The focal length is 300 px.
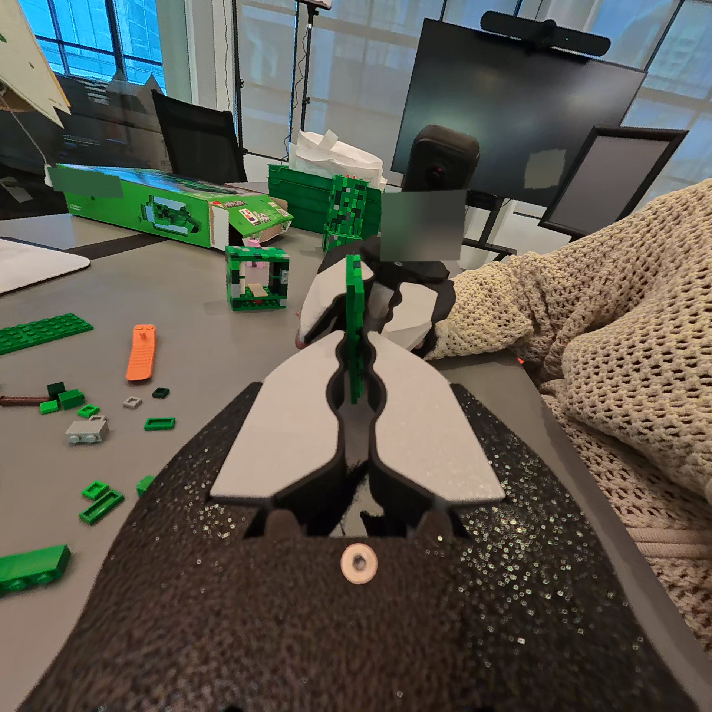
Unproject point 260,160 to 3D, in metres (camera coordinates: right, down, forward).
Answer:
(-1.218, -2.481, 3.795)

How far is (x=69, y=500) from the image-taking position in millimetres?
149

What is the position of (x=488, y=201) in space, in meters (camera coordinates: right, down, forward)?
(1.241, -1.449, 2.795)

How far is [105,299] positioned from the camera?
313 millimetres

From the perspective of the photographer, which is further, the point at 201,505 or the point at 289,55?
the point at 289,55

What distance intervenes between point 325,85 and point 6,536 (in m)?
4.657

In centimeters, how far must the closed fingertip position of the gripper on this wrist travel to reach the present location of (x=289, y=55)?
477.6

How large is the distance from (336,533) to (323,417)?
11.1 centimetres

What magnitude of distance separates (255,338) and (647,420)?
0.319m

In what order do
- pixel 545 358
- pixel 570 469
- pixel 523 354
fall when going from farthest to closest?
pixel 523 354 → pixel 545 358 → pixel 570 469

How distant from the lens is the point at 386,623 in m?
0.043

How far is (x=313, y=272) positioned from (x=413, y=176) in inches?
12.77

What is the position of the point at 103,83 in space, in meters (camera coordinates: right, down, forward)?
(-2.661, -2.867, 3.145)

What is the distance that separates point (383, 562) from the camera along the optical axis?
50mm

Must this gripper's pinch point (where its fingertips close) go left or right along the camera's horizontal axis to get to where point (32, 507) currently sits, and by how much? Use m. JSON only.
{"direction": "left", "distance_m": 0.156}

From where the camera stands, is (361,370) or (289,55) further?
(289,55)

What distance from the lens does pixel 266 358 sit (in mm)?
280

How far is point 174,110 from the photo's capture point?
1.361 meters

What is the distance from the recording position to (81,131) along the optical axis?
304.1 cm

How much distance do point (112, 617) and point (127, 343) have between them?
271 mm

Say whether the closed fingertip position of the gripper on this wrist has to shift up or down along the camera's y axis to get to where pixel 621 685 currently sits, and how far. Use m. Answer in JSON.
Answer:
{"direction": "down", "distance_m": 0.051}

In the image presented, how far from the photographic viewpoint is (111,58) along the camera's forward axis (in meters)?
3.364

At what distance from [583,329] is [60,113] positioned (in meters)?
4.714

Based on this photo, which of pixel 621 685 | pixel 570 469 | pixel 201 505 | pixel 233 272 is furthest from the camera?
pixel 233 272

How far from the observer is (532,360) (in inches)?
14.75

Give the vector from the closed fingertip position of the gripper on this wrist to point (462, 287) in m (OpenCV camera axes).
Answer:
(0.120, -0.069, 0.197)

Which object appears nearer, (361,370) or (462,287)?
(361,370)
